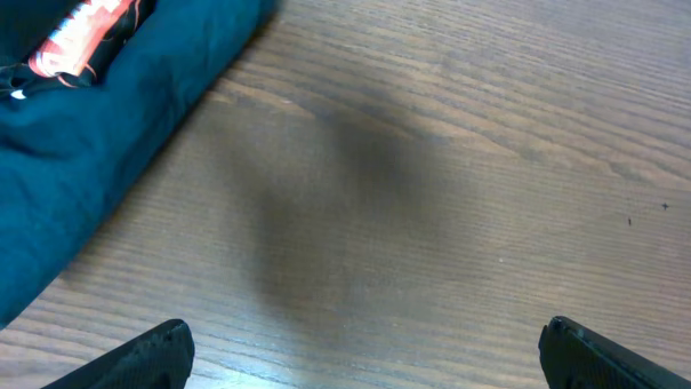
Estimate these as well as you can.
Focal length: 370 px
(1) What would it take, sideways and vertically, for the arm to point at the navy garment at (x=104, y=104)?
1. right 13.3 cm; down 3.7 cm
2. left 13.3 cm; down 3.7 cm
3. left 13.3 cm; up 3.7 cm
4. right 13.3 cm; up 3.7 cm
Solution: 3. left 13.3 cm; up 3.7 cm
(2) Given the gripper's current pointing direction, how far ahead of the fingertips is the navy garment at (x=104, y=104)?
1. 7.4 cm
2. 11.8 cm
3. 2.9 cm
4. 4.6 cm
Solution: 2. 11.8 cm
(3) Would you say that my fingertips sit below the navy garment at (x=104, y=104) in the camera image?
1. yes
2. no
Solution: 1. yes
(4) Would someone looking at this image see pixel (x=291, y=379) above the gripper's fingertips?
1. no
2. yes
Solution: 1. no
